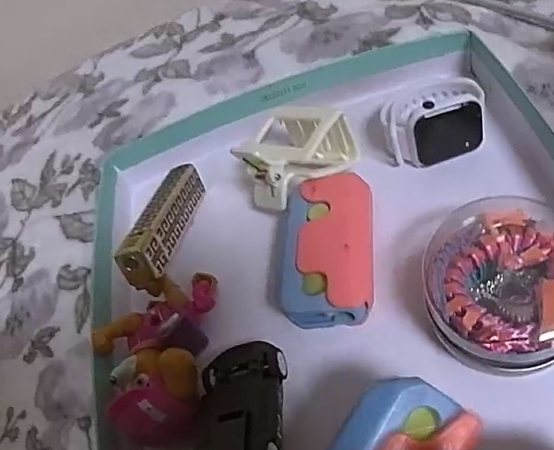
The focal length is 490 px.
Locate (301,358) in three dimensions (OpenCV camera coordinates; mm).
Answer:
(10, 56, 201)

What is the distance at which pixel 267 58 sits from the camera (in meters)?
0.345

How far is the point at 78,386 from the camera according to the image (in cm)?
23.9

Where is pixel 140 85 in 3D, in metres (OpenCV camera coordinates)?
(-0.115, -0.118, 0.387)

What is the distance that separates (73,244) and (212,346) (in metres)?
0.140

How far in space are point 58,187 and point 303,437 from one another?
26.7cm

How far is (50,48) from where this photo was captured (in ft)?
1.517

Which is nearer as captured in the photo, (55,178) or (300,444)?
(300,444)

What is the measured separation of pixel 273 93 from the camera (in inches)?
10.98

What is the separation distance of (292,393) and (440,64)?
0.205 meters

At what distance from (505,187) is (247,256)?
0.130 m

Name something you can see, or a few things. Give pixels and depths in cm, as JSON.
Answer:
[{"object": "gold lighter", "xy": [163, 221], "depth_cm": 23.0}, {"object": "white watch", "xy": [438, 126], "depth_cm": 22.1}, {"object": "cream clip", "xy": [298, 142], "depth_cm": 23.5}, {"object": "black toy car", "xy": [238, 420], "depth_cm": 16.3}, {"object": "round case", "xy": [505, 277], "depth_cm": 16.6}]

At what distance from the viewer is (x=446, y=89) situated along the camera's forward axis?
0.811ft

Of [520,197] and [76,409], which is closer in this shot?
[520,197]

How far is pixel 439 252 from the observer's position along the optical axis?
18.1 centimetres

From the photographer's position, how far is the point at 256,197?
0.245 metres

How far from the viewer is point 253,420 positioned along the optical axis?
6.45 inches

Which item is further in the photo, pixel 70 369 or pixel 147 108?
pixel 147 108
